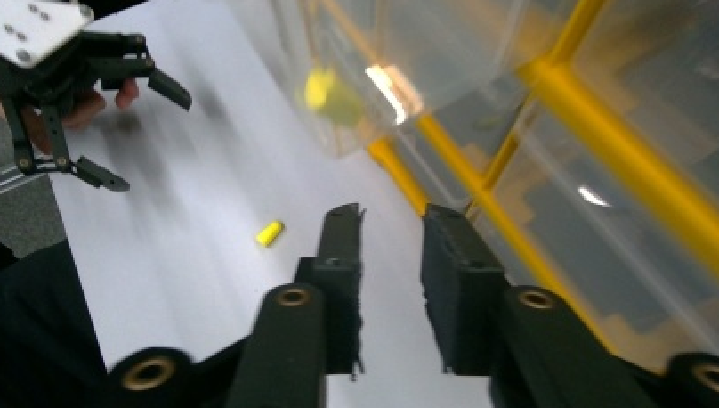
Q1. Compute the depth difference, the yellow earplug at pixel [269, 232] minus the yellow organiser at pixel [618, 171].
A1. 20.7 centimeters

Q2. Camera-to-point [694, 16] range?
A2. 9.9 centimeters

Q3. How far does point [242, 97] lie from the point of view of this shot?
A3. 42.0 centimeters

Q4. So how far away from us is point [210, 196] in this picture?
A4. 37.0 centimeters

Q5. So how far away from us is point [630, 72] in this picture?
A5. 12.0 centimeters

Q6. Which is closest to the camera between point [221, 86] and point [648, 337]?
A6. point [648, 337]

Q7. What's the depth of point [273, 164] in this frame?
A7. 38.3 centimeters

